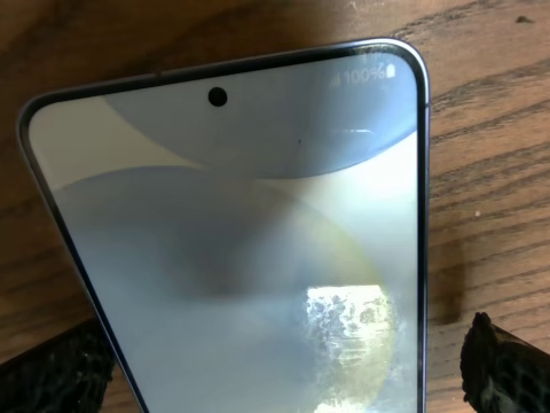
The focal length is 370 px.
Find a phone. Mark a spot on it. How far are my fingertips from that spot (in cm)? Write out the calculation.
Where the fingertips would meet: pixel (289, 339), depth ~ 9.5 cm
Phone: pixel (229, 173), depth ~ 7.7 cm
Forward = object depth - fingertip depth = 7.7 - 9.5 = -1.8 cm
Right of the fingertips ~ -1.2 cm
Down from the fingertips ~ -4.1 cm
Straight-line distance = sqrt(forward**2 + right**2 + down**2) = sqrt((-1.8)**2 + (-1.2)**2 + (-4.1)**2) = 4.6 cm
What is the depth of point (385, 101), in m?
0.073
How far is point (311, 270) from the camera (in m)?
0.088
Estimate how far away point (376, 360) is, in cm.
10.1
